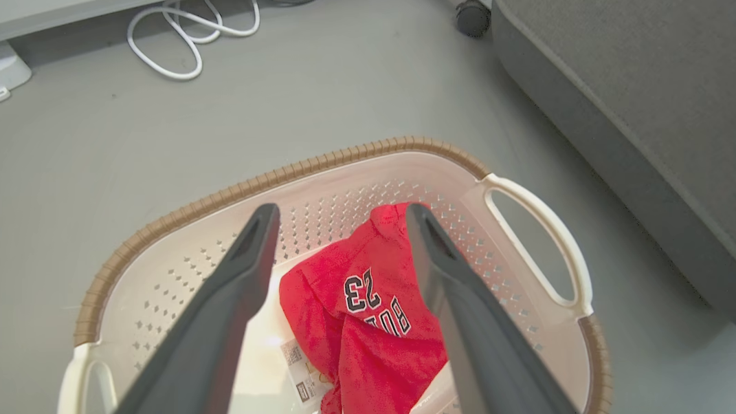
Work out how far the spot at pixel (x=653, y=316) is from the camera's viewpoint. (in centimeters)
I'd say 40.1 centimeters.
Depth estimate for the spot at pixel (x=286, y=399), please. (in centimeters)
That's 29.8 centimeters.
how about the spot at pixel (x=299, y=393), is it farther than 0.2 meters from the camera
yep
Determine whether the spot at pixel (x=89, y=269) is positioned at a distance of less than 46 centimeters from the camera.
yep
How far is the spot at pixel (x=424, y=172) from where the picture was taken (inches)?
11.0 inches from the camera.
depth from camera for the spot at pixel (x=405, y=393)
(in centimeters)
I'd estimate 26.8 centimeters.
